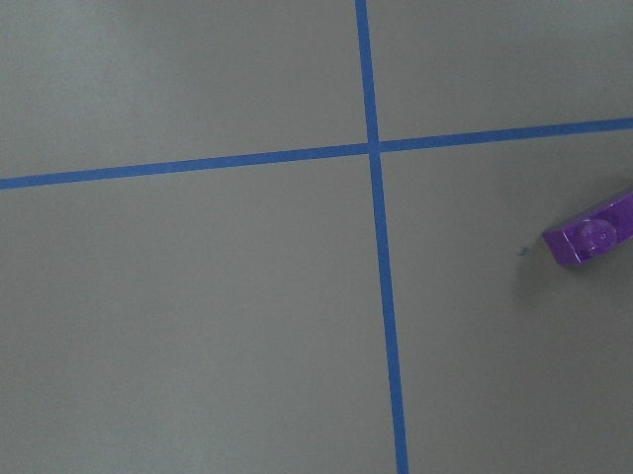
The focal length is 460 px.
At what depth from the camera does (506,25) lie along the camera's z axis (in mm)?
410

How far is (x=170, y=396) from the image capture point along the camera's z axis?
1.368ft

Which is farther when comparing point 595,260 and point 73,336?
point 73,336

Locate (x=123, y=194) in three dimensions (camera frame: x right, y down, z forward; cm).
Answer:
(-18.0, -4.3, 42.8)

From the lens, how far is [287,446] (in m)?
0.41

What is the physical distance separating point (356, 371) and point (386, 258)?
10.4 centimetres

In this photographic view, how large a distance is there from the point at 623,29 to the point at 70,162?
1.692 ft

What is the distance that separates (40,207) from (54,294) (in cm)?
8.3

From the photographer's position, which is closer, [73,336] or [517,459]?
[517,459]

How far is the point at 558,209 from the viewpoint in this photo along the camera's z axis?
401 millimetres

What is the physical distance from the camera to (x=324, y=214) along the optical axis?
0.41 m

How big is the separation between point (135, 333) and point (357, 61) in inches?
12.63

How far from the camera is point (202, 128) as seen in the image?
425mm

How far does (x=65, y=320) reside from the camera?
42.7 cm

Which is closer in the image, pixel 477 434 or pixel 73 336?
pixel 477 434

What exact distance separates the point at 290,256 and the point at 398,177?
12.0 centimetres

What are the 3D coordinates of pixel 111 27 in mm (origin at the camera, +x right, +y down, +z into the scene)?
(-195, -202, 436)

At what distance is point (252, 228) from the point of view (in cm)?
41.8

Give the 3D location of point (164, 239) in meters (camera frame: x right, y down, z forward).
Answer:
(-0.140, 0.000, 0.424)

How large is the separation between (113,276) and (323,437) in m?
0.24

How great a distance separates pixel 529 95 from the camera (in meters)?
0.41
